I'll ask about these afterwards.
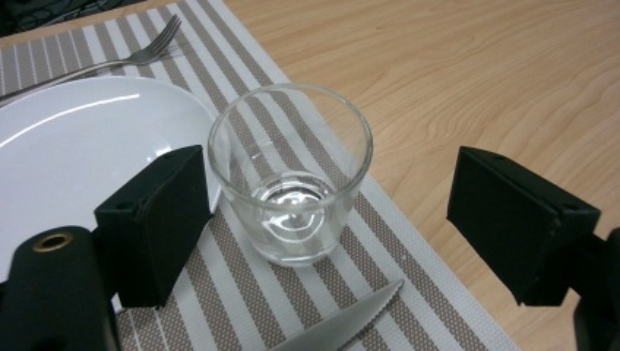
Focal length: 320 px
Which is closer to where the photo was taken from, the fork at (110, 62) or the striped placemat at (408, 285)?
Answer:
Between the fork at (110, 62) and the striped placemat at (408, 285), the lens is nearest to the striped placemat.
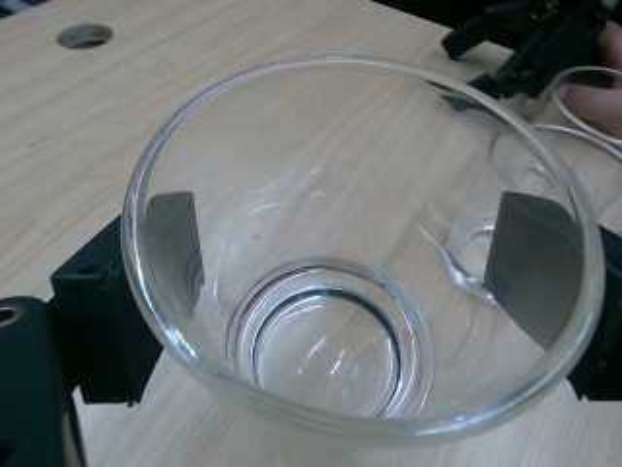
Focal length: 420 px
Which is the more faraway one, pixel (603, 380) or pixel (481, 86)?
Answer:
Comparing pixel (603, 380) with pixel (481, 86), the object at greater depth is pixel (481, 86).
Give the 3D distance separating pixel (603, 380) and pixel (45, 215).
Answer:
The real-world distance between pixel (603, 380) and pixel (45, 215) is approximately 29.5 cm.
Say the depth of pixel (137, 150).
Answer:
The range from the camera to pixel (137, 150) is 30.7 cm.
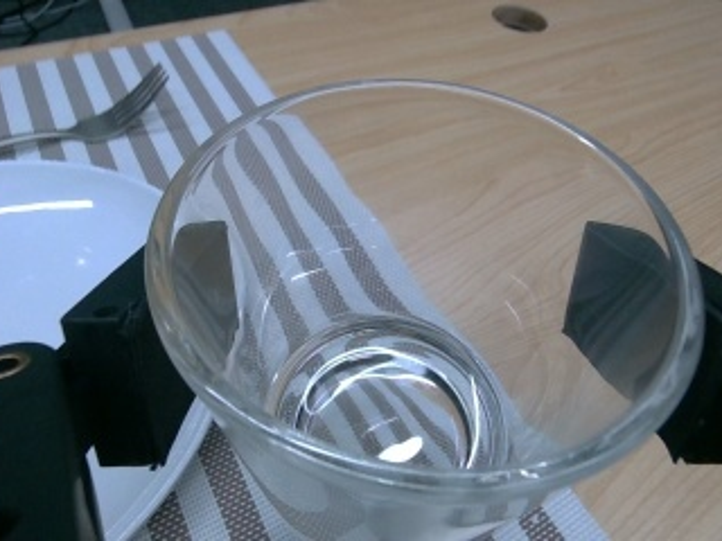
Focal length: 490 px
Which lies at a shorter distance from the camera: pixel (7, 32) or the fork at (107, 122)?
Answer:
Out of pixel (7, 32) and the fork at (107, 122), closest to the camera is the fork at (107, 122).
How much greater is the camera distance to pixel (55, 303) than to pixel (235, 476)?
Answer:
Pixel (55, 303) is farther from the camera than pixel (235, 476) by 3.4 cm.
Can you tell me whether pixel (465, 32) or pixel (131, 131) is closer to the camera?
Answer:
When pixel (465, 32) and pixel (131, 131) are compared by distance to the camera, the closer is pixel (131, 131).
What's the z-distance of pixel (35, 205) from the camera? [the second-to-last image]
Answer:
The distance from the camera to pixel (35, 205) is 27.1 cm.
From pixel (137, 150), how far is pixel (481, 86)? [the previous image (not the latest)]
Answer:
Going straight from pixel (137, 150) to pixel (481, 86) covers 26.4 cm.
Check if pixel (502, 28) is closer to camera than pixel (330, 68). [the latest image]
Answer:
no
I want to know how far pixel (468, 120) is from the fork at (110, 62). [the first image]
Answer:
The vector from pixel (468, 120) to the fork at (110, 62) has a length of 32.8 cm.
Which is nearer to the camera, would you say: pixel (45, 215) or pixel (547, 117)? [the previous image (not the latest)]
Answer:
In the depth comparison of pixel (45, 215) and pixel (547, 117), the closer one is pixel (547, 117).
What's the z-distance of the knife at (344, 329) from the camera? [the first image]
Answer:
The knife at (344, 329) appears at a camera distance of 17.0 cm.
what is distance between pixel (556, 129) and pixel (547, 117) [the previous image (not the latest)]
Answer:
The vector from pixel (556, 129) to pixel (547, 117) has a length of 1.9 cm.
